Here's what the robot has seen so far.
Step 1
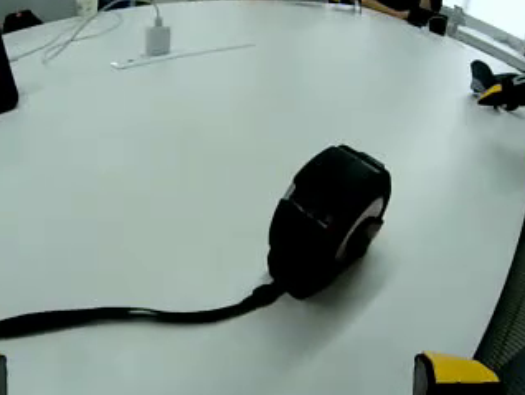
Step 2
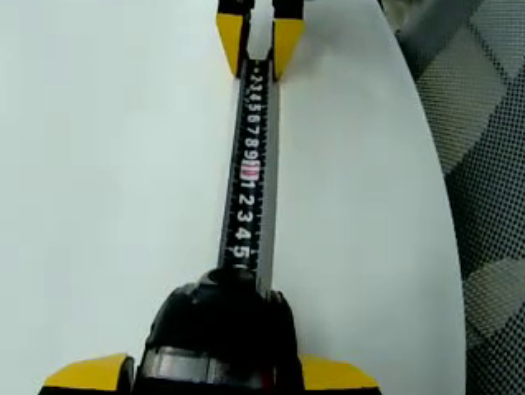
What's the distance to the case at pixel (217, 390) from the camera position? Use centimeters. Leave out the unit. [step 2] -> 7.2
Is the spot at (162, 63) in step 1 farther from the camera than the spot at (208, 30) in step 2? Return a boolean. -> True
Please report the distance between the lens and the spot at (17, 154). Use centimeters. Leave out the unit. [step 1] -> 30.6
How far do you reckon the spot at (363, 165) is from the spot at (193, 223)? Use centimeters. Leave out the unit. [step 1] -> 13.8
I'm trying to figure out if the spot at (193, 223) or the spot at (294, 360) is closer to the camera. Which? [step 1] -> spot at (294, 360)
